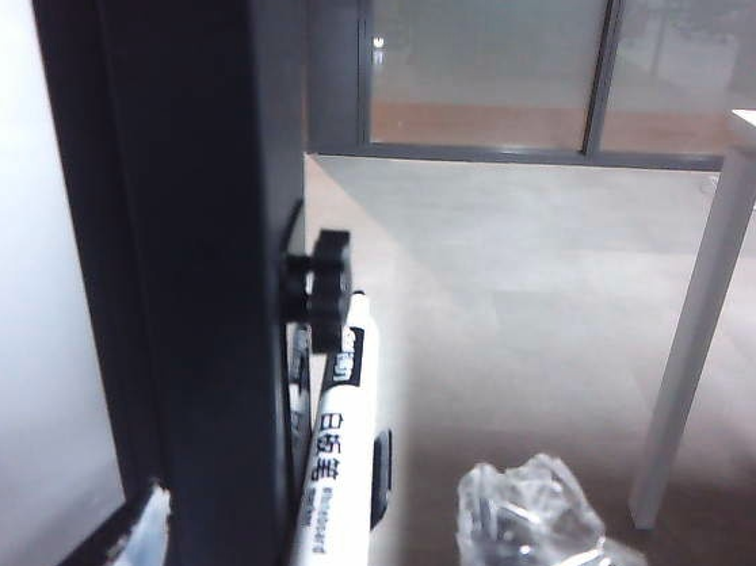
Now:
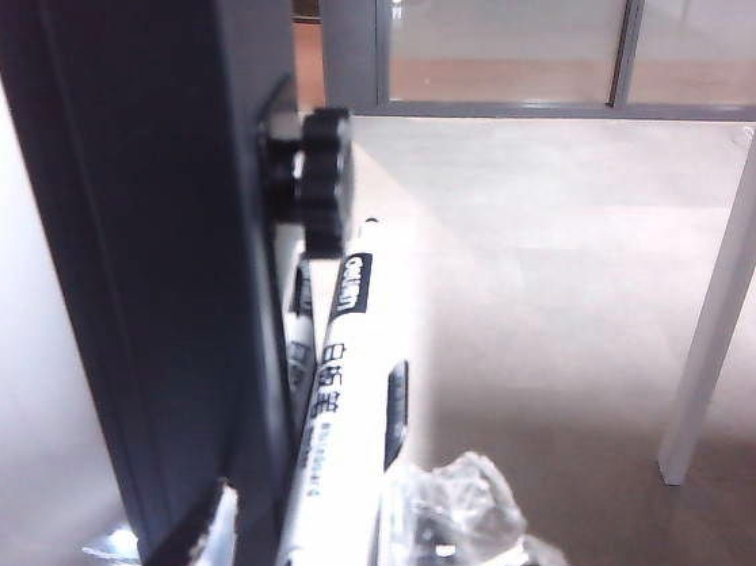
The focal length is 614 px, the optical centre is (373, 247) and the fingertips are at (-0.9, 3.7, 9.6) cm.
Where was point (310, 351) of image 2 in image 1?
[304, 416]
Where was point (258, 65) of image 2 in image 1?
[281, 192]
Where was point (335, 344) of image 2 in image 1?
[332, 413]
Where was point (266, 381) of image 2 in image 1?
[275, 449]
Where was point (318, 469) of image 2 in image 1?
[322, 528]
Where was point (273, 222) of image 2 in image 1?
[287, 320]
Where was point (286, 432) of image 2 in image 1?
[288, 490]
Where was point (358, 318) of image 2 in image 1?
[353, 392]
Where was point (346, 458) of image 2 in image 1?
[344, 519]
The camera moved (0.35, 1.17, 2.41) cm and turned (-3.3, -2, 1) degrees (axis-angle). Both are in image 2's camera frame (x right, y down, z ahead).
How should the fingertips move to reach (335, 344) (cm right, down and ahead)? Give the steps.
Same point in image 1: (332, 413)
Lens distortion: small
Corrected for the turn = (332, 413) rotated by (3.3, 2, -1) degrees = (356, 376)
Disparity in y = 376 - 344 = 32 px
Pixels from centre = 376 - 247 = 129 px
Depth = (focal length · move down - pixels from centre · move ahead) / disparity = (614 · 1.17 - 129 · 2.41) / 32 = (718.38 - 310.89) / 32 = 407.49 / 32 = 12.7 cm
Right of the camera = (x - centre x) · depth / focal length = (335 - 373) · 12.7 / 614 = -0.8 cm
Down from the camera = (y - centre y) · depth / focal length = (344 - 247) · 12.7 / 614 = 2.0 cm
Offset = (right, down, depth) - fingertips = (-0.8, 2.0, 12.7) - (-0.9, 3.7, 9.6) = (0.1, -1.7, 3.1) cm
Between the fingers? no
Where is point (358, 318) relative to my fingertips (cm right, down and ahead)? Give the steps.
Same point in image 1: (353, 392)
Lens distortion: small
Corrected for the turn = (353, 392) rotated by (3.3, 2, -1) degrees = (377, 355)
Disparity in y = 355 - 318 = 37 px
Pixels from centre = 355 - 247 = 108 px
Depth = (focal length · move down - pixels from centre · move ahead) / disparity = (614 · 1.17 - 108 · 2.41) / 37 = (718.38 - 260.28) / 37 = 458.1 / 37 = 12.4 cm
Right of the camera = (x - centre x) · depth / focal length = (358 - 373) · 12.4 / 614 = -0.3 cm
Down from the camera = (y - centre y) · depth / focal length = (318 - 247) · 12.4 / 614 = 1.4 cm
Offset = (right, down, depth) - fingertips = (-0.3, 1.4, 12.4) - (-0.9, 3.7, 9.6) = (0.6, -2.3, 2.8) cm
Between the fingers? no
